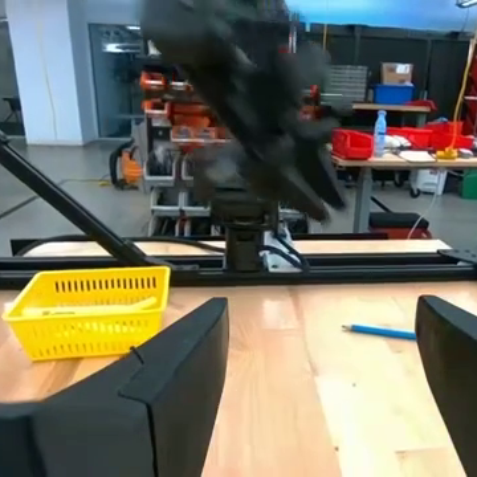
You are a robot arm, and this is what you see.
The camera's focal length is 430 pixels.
[request] As a diptych made by cutting this image in two, which panel omits the yellow basket seen at x=100, y=326, left or right?
[reply] Right.
[request] If only the right half of the picture were blacked out, would the yellow basket seen at x=100, y=326 be mostly blacked out too?
[reply] No.
